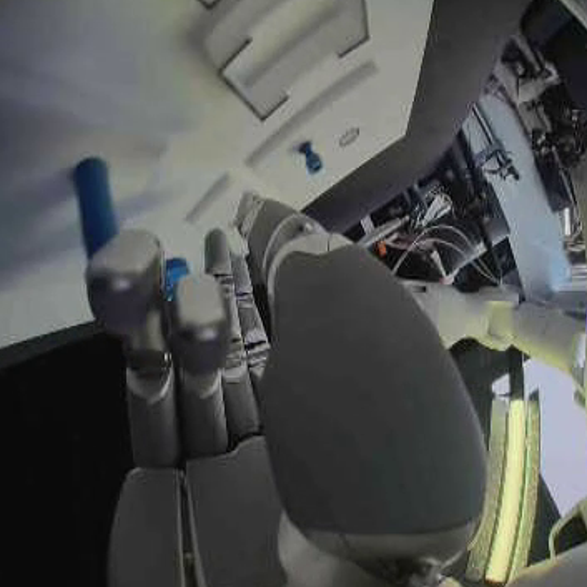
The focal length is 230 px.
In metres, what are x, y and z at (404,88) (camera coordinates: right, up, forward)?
(0.104, 0.157, 0.164)

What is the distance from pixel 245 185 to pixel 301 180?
0.235 ft

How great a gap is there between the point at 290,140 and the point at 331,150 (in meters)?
0.063

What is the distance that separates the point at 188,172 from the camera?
0.456 ft

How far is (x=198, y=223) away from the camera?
20.1 cm

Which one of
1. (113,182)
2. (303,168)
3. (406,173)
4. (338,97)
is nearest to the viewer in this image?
(113,182)

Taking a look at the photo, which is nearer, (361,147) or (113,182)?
(113,182)

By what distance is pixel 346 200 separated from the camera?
40.0cm

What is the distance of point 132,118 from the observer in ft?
0.267

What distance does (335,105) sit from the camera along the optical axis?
0.146 metres

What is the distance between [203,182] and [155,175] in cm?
4.1

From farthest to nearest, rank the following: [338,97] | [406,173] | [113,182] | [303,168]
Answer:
[406,173] → [303,168] → [338,97] → [113,182]

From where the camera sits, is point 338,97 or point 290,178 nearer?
point 338,97

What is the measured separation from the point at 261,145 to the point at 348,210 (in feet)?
1.121

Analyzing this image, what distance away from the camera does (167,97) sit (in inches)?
3.34

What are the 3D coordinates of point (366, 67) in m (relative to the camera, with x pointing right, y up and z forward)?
(0.051, 0.131, 0.126)

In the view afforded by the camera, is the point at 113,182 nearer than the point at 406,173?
Yes

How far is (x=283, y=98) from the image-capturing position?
104 mm

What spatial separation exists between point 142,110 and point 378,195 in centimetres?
50.6

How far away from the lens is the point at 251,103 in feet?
0.318

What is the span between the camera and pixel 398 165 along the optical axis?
364 millimetres

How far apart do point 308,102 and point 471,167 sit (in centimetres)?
64.7

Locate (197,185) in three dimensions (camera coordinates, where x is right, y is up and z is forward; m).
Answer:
(-0.074, 0.066, 0.156)
